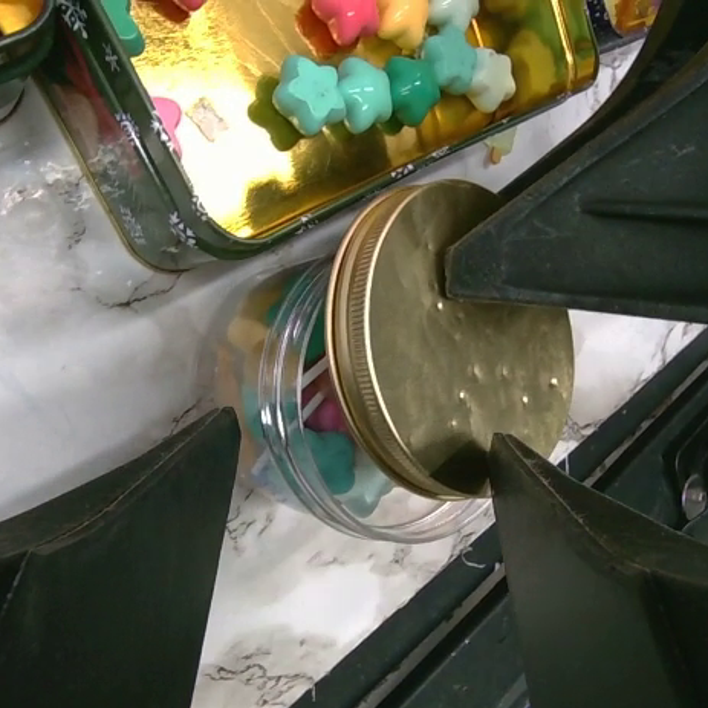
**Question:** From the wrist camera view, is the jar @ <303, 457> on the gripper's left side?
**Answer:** yes

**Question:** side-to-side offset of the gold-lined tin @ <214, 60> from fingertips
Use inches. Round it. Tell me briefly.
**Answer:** From here, 2 in left.

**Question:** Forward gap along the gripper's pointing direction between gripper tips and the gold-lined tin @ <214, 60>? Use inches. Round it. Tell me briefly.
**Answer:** Something like 4 in.

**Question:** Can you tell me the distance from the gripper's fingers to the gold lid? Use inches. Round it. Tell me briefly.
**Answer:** The gold lid is 1 in away.

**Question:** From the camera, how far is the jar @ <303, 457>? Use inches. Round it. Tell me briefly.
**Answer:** Its depth is about 6 in.

